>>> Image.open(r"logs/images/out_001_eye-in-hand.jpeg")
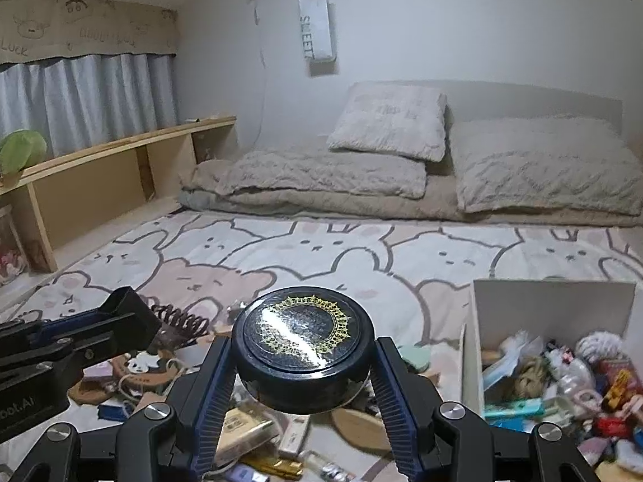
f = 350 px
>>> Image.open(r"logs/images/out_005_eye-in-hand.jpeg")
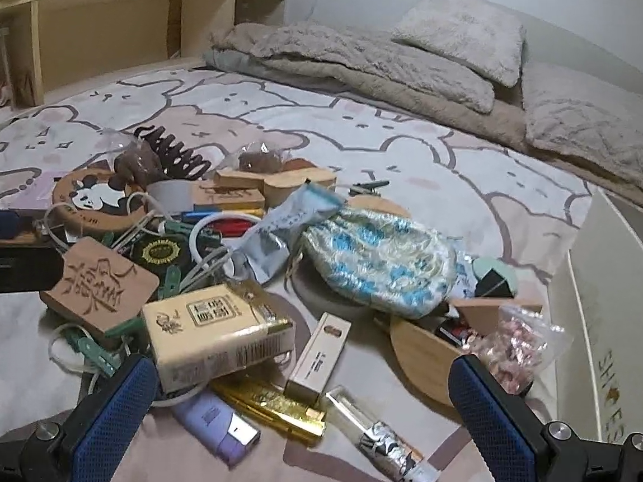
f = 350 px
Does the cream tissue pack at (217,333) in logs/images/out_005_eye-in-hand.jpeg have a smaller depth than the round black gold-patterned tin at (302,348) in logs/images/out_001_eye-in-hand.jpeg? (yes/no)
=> no
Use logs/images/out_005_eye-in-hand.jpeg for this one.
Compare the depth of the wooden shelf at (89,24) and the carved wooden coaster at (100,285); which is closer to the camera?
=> the carved wooden coaster
